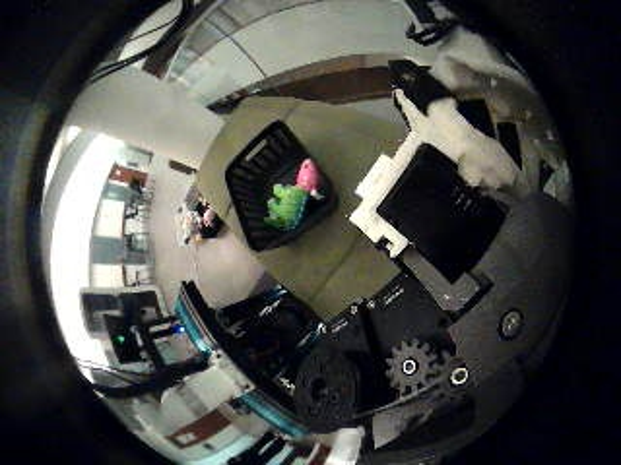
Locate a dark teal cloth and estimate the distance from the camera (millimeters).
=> not in the image
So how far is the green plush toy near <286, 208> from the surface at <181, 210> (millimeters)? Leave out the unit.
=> 1943
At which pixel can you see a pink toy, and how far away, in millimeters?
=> <309, 175>, 369 mm
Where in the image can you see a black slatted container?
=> <255, 185>
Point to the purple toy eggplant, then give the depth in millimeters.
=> not in this picture
